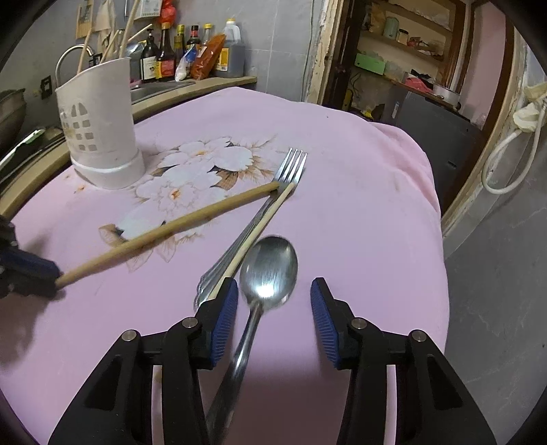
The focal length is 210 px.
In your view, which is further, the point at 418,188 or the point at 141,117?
the point at 141,117

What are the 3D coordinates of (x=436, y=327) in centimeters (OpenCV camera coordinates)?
(12.5, 7.4, 10.9)

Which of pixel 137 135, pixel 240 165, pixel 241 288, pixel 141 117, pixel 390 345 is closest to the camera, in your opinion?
pixel 390 345

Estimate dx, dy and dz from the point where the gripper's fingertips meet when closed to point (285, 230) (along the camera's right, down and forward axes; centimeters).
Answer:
(1.0, -3.5, 3.2)

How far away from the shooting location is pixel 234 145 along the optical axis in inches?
9.38

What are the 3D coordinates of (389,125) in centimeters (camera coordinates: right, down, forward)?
(22.7, -19.7, 32.2)

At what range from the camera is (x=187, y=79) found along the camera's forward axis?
0.598m

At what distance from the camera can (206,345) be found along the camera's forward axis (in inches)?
2.68

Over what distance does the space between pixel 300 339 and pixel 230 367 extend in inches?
1.65

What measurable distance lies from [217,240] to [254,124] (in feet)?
0.698

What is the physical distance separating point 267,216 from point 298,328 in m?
0.089

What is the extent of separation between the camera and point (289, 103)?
0.378 m

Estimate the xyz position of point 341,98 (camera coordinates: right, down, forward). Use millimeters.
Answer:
(488, -910, 1215)

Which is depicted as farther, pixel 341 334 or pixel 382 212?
pixel 382 212

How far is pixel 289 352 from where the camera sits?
0.332 ft

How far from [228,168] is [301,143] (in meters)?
0.111

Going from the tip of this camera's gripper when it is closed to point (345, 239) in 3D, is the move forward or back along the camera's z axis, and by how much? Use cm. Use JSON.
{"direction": "forward", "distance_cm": 3.1}

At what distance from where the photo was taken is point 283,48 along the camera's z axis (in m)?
0.540

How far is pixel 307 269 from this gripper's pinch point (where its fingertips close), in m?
0.026

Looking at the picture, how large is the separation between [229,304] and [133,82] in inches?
39.19

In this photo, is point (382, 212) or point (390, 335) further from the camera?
point (382, 212)

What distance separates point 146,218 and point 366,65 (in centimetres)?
191.0

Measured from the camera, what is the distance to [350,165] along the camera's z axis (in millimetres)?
239

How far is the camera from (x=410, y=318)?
115 mm

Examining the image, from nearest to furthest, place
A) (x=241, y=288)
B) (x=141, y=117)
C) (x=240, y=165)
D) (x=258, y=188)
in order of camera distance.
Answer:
(x=241, y=288), (x=258, y=188), (x=240, y=165), (x=141, y=117)

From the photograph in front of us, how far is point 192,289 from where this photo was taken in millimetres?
122

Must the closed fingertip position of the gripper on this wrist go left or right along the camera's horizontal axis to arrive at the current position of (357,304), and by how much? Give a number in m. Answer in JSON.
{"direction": "right", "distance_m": 0.055}
